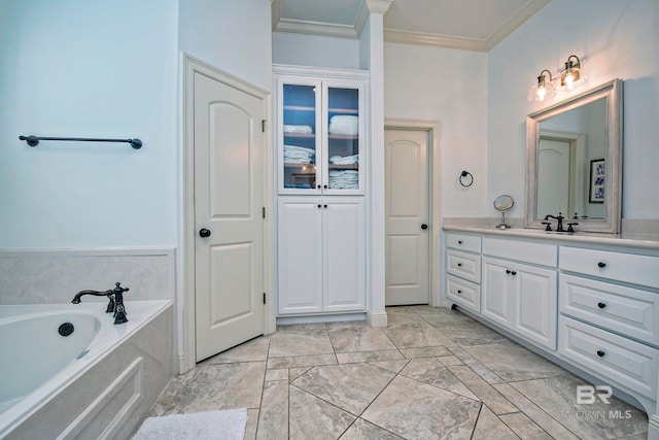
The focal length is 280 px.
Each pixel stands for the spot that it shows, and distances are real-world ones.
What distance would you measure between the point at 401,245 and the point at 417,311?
0.69m

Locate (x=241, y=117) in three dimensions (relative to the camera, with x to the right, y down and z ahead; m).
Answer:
(-0.66, -0.76, 2.07)

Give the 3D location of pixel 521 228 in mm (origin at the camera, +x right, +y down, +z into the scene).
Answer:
(1806, 77, 2602)

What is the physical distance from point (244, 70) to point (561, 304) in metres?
2.65

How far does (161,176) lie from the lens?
5.73ft

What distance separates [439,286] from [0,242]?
3440 millimetres

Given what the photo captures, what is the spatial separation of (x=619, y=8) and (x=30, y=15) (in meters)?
3.72

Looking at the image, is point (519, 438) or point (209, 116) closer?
point (519, 438)

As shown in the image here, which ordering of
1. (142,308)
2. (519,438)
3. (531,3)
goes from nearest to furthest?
(519,438) < (142,308) < (531,3)

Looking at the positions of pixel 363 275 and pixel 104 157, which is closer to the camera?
pixel 104 157

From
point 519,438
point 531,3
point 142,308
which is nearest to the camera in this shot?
point 519,438

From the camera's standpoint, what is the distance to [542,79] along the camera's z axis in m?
2.29

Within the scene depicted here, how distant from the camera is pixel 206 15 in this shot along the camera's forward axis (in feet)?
6.06

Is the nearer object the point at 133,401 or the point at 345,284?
the point at 133,401

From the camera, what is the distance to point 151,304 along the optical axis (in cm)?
166

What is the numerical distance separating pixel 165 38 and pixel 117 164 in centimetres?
84

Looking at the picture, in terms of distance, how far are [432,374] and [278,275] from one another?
1.38 meters

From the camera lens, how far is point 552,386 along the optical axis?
1.58 meters

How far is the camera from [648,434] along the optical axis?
1.22m

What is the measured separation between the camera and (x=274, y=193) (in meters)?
2.39

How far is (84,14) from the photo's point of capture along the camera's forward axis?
1682 mm

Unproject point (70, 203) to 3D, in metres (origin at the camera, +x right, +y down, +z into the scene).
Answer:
(-1.57, -0.10, 1.68)

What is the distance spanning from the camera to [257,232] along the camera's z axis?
87.0 inches
